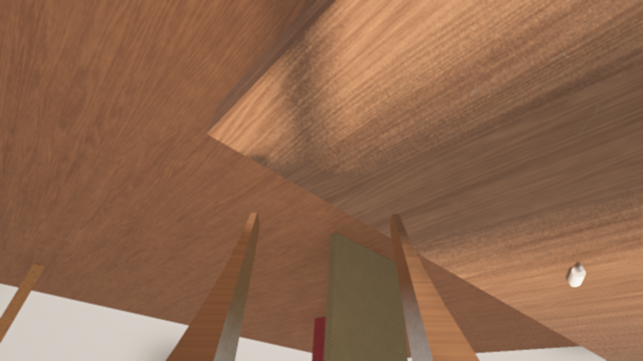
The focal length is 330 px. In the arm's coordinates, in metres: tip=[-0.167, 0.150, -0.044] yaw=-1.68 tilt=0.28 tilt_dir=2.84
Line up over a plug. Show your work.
Plug: pixel (577, 276)
Spot straight below the gripper: (330, 135)
Error right in the picture ≈ 0.220 m
Error up in the picture ≈ -0.154 m
Picture right, in the arm's axes = (cos(yaw), sin(yaw)) = (cos(-1.68), sin(-1.68)) = (-0.109, -0.994)
Picture up, in the arm's axes = (-sin(yaw), cos(yaw)) = (0.994, -0.109)
Move = error right × picture right + error up × picture up = 0.220 × (-0.109, -0.994) + (-0.154) × (0.994, -0.109) = (-0.177, -0.202) m
Goal = tip + move = (-0.167, 0.150) + (-0.177, -0.202) = (-0.344, -0.052) m
Length of the move = √((-0.177)² + (-0.202)²) = 0.269 m
Lined up already (within 0.02 m)? 0.269 ≥ 0.02, so no
